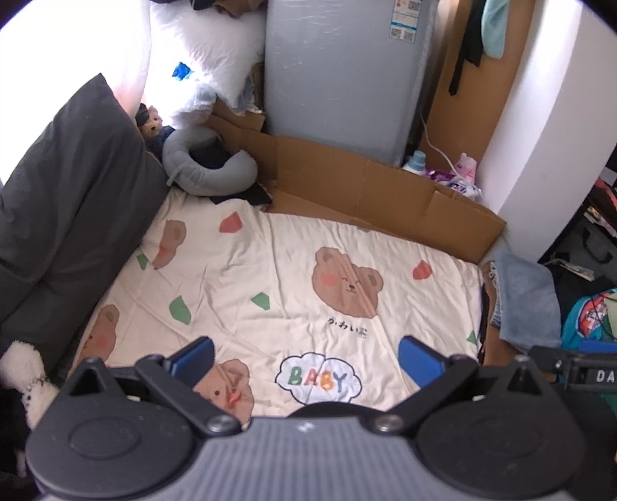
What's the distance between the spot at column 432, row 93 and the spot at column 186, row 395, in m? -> They're about 1.045 m apart.
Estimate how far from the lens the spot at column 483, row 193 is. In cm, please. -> Close to 78.6 cm.
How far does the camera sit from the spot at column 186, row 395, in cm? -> Roughly 7.0 cm.
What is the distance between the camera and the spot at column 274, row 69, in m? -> The camera is 0.666 m from the spot at column 274, row 69.
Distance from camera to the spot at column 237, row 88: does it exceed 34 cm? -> yes
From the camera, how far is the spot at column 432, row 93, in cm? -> I'd estimate 76.4 cm.
